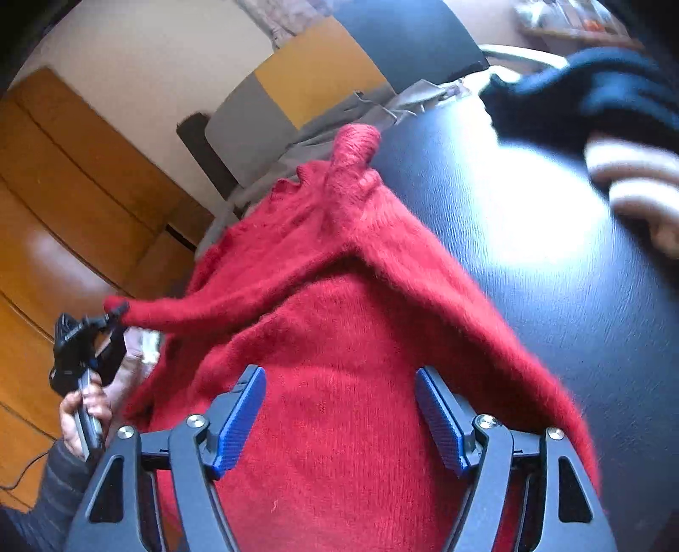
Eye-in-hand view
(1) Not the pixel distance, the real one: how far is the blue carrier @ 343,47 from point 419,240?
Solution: I can't spot any blue carrier.
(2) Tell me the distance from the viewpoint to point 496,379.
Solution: 101 mm.
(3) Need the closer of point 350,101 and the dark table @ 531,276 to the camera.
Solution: The dark table @ 531,276.
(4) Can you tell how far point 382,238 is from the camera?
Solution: 165 mm.
